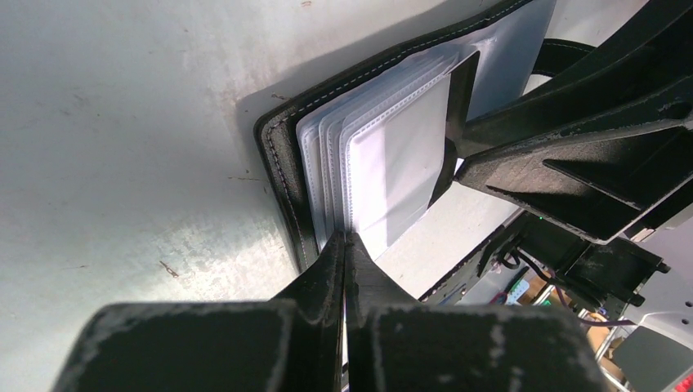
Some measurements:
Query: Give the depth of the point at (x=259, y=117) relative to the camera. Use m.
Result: 0.102 m
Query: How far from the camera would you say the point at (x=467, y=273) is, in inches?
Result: 17.0 in
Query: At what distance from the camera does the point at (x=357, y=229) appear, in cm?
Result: 14.2 cm
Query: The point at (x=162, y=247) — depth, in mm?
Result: 106 mm
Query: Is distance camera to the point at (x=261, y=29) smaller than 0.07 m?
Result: no
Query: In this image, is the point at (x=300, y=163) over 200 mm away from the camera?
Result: no
